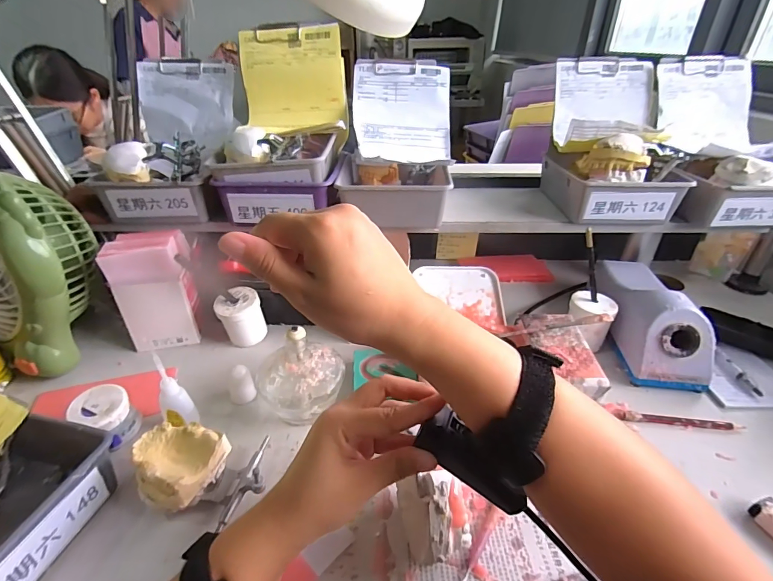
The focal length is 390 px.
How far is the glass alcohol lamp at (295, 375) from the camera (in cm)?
41.8
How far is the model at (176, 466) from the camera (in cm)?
35.4
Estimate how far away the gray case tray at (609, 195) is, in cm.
58.2
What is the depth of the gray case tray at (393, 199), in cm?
57.2
